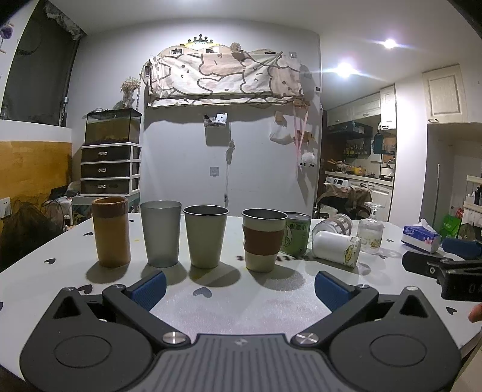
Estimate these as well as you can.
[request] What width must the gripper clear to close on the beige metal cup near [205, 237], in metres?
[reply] roughly 0.063 metres
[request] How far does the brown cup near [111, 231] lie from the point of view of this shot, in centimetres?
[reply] roughly 34.3 centimetres
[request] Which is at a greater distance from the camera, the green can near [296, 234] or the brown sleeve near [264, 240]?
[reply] the green can
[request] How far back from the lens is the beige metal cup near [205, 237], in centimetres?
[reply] roughly 37.4 centimetres
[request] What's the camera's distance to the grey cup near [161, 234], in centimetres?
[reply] roughly 36.7 centimetres
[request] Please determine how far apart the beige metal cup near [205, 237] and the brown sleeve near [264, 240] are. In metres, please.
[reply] roughly 0.097 metres
